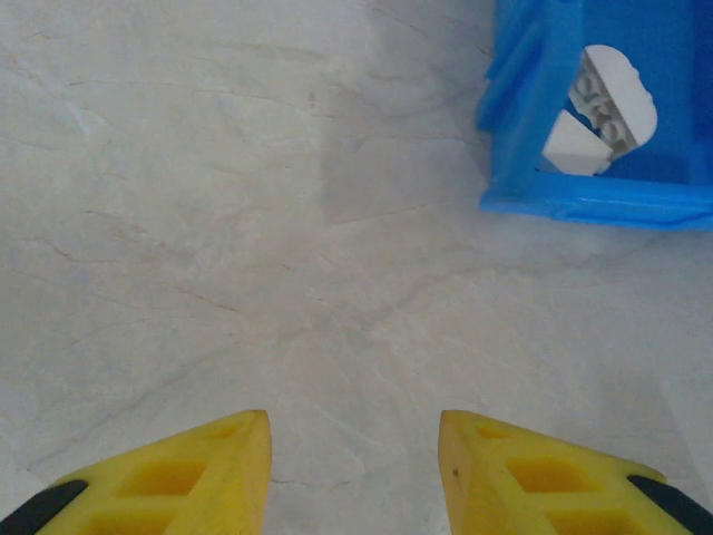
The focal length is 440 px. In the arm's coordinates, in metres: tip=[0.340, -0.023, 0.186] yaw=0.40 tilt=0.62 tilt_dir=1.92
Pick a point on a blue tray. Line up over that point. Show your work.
Blue tray: at (660, 186)
Going straight down, the gripper lands at: (341, 376)
Gap right in the image ≈ 0.159 m
Gap up in the image ≈ 0.094 m
Image right, in the arm's axes = (cos(yaw), sin(yaw)) = (cos(0.40), sin(0.40)) = (0.921, 0.389)
Image up, in the arm's axes = (-sin(yaw), cos(yaw)) = (-0.389, 0.921)
Move = gap right × image right + gap up × image up = 0.159 × (0.921, 0.389) + 0.094 × (-0.389, 0.921) = (0.110, 0.148) m
Goal = tip + move = (0.340, -0.023) + (0.110, 0.148) = (0.450, 0.125) m
Length of the move = √(0.110² + 0.148²) = 0.184 m
Lined up already (within 0.02 m)? 0.184 ≥ 0.02, so no
